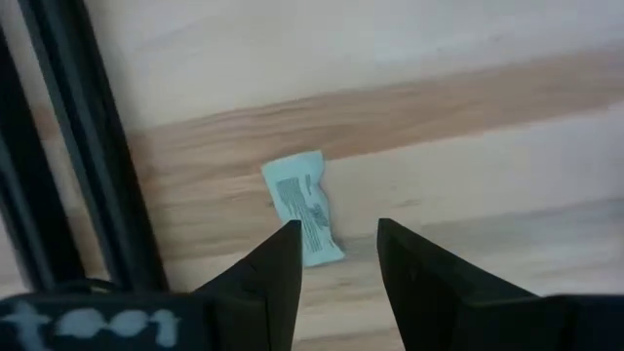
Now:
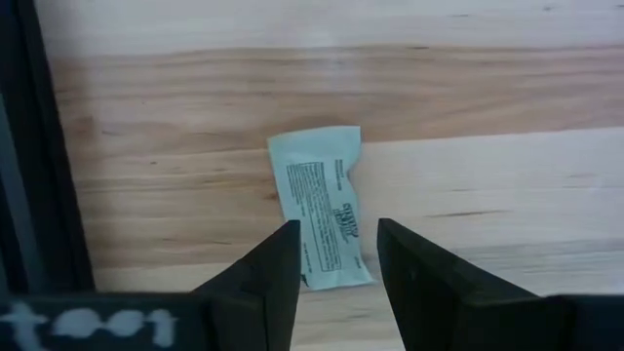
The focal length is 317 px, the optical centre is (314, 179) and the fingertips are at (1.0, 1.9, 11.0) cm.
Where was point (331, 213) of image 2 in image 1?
[308, 210]
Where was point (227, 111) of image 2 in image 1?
[236, 151]
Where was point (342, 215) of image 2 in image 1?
[314, 211]
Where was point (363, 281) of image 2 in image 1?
[338, 257]
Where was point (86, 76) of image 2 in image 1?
[149, 139]
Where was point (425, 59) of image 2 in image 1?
[362, 98]
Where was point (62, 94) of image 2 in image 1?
[135, 153]
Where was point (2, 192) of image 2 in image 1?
[109, 218]
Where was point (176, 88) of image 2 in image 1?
[204, 139]
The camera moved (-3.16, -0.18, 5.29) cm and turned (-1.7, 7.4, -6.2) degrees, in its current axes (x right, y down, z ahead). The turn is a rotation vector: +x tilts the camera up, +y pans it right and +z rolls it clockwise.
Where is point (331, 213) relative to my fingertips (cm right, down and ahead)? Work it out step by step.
Match in image 1: (308, 210)
Lens distortion: small
Without the rotation = (308, 210) rotated by (1.7, -7.4, 6.2) degrees = (264, 198)
Parallax in x = 264 - 331 = -67 px
Pixels from centre = 264 - 314 = -50 px
Depth = (focal length * move right - pixels from centre * move ahead) / parallax = (317 * (-3.16) - (-50) * 5.29) / (-67) = (-1001.72 - (-264.5)) / (-67) = -737.22 / (-67) = 11.0 cm
Right of the camera = (x - centre x) * depth / focal length = (331 - 314) * 11.0 / 317 = 0.6 cm
Down from the camera = (y - centre y) * depth / focal length = (213 - 179) * 11.0 / 317 = 1.2 cm
Offset = (right, down, depth) - fingertips = (0.6, 1.2, 11.0) - (1.0, 1.9, 11.0) = (-0.4, -0.7, 0.0) cm
Between the fingers? yes
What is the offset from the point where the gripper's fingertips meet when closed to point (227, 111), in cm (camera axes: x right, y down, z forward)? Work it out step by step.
Match in image 1: (236, 151)
Lens distortion: small
Without the rotation = (236, 151) rotated by (1.7, -7.4, 6.2) degrees = (195, 129)
Parallax in x = 195 - 227 = -32 px
Pixels from centre = 195 - 314 = -119 px
Depth = (focal length * move right - pixels from centre * move ahead) / parallax = (317 * (-3.16) - (-119) * 5.29) / (-32) = (-1001.72 - (-629.51)) / (-32) = -372.21 / (-32) = 11.6 cm
Right of the camera = (x - centre x) * depth / focal length = (227 - 314) * 11.6 / 317 = -3.2 cm
Down from the camera = (y - centre y) * depth / focal length = (111 - 179) * 11.6 / 317 = -2.5 cm
Offset = (right, down, depth) - fingertips = (-3.2, -2.5, 11.6) - (1.0, 1.9, 11.0) = (-4.2, -4.4, 0.6) cm
Between the fingers? no
